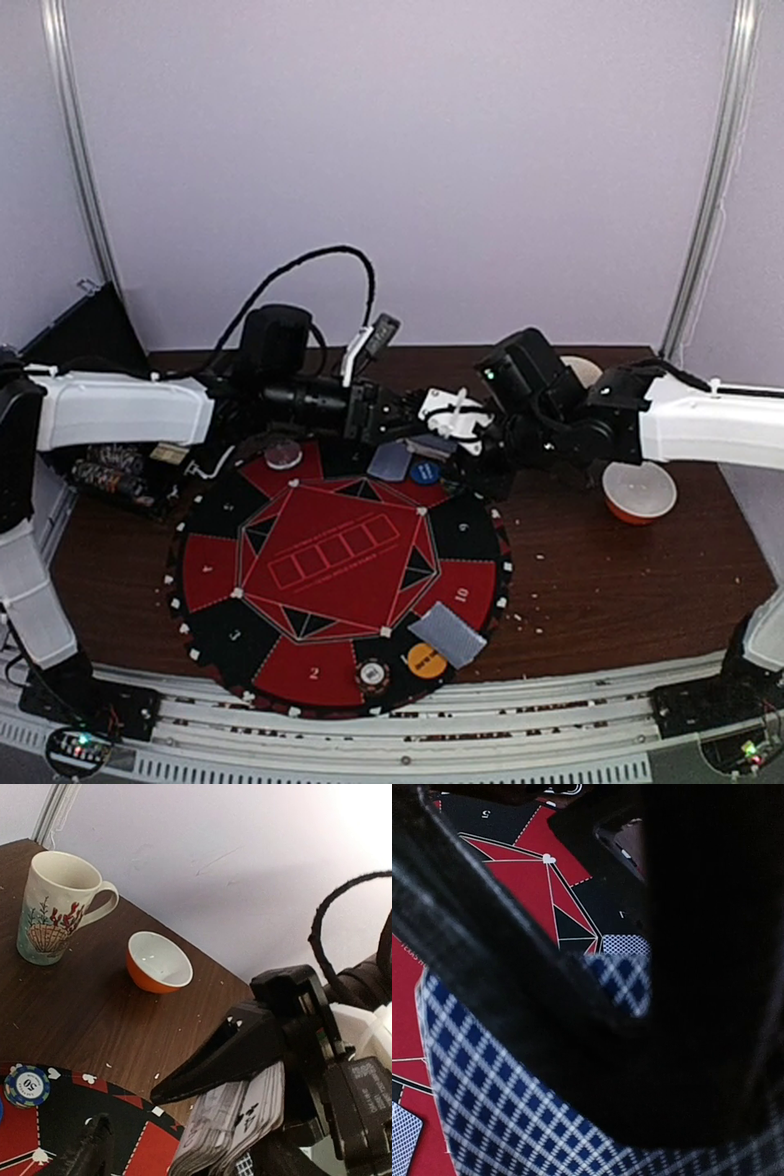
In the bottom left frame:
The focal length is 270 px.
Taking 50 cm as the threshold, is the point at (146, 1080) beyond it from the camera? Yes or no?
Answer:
No
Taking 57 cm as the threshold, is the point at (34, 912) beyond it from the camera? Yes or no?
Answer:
No
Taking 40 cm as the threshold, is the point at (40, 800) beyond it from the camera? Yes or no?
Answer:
Yes
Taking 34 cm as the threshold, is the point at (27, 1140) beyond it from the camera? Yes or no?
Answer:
No
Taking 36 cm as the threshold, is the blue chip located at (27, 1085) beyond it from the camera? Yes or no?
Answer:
No
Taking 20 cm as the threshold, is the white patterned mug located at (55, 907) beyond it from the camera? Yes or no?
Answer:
Yes
